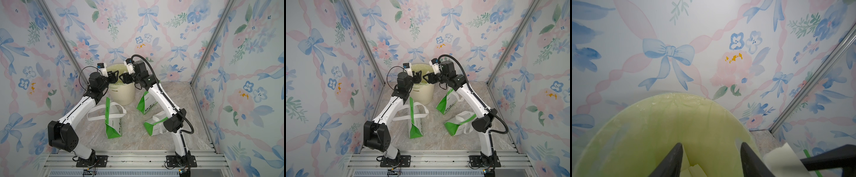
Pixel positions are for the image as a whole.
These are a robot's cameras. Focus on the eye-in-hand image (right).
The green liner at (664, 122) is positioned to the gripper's left.
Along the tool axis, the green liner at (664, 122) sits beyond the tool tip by 13.2 centimeters.
